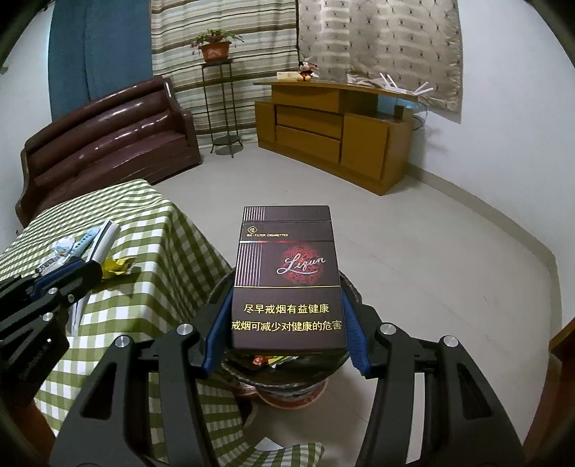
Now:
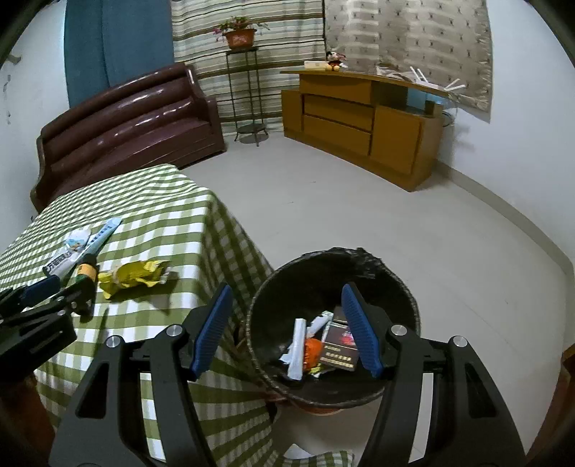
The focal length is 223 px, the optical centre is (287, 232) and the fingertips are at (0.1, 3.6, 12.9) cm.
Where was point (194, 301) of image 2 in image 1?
[151, 288]
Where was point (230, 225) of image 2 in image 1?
[190, 231]
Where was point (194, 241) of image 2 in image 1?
[155, 243]
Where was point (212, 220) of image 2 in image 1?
[173, 227]
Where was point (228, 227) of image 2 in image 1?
[188, 234]
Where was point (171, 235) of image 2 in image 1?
[138, 239]
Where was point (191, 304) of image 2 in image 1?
[149, 290]
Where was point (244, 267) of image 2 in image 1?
[205, 269]
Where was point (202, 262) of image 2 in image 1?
[161, 260]
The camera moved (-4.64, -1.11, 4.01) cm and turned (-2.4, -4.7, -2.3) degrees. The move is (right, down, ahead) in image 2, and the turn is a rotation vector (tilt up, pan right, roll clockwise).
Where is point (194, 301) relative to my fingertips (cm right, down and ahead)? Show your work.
In image 1: (151, 288)
Lens distortion: too large to triangulate
Estimated depth ~ 15.0 cm
Right of the camera ~ -7.0 cm
Down from the camera ~ 5.1 cm
From the fingertips = (right, down, depth) - fingertips = (-7.0, 5.1, 15.0) - (0.1, 3.6, 12.9) = (-7.1, 1.5, 2.1) cm
Between the fingers? no
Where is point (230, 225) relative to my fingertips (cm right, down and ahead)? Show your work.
In image 1: (190, 231)
Lens distortion: too large to triangulate
Estimated depth ~ 29.7 cm
Right of the camera ~ -7.9 cm
Down from the camera ~ -1.0 cm
From the fingertips = (right, down, depth) - fingertips = (-7.9, -1.0, 29.7) - (0.1, 3.6, 12.9) = (-8.0, -4.6, 16.8) cm
Between the fingers? no
